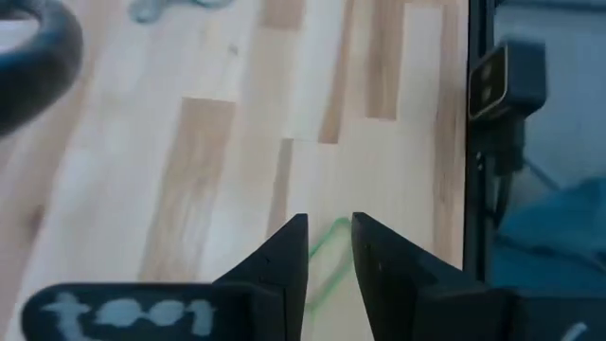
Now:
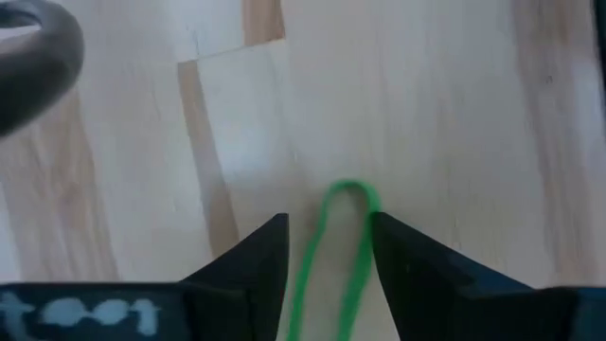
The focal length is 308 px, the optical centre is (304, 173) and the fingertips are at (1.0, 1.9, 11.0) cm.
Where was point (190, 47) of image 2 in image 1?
[291, 131]
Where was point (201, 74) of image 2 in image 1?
[293, 148]
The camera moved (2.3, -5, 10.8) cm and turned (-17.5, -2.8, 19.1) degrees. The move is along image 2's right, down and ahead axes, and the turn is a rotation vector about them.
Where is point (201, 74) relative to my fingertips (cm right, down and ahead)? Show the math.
In image 1: (293, 148)
Lens distortion: small
Without the rotation = (293, 148) rotated by (17.5, 2.8, -19.1) degrees = (283, 53)
Parallax in x = 283 - 201 = 82 px
Pixels from centre = 283 - 304 = -21 px
Depth = (focal length * move right - pixels from centre * move ahead) / parallax = (308 * 2.3 - (-21) * 10.8) / 82 = (708.4 - (-226.8)) / 82 = 935.2 / 82 = 11.4 cm
Right of the camera = (x - centre x) * depth / focal length = (201 - 304) * 11.4 / 308 = -3.8 cm
Down from the camera = (y - centre y) * depth / focal length = (74 - 173) * 11.4 / 308 = -3.7 cm
From the fingertips = (right, down, depth) - fingertips = (-3.8, -3.7, 11.4) - (1.0, 1.9, 11.0) = (-4.8, -5.6, 0.4) cm
Would closing now pinch that exact spot? no
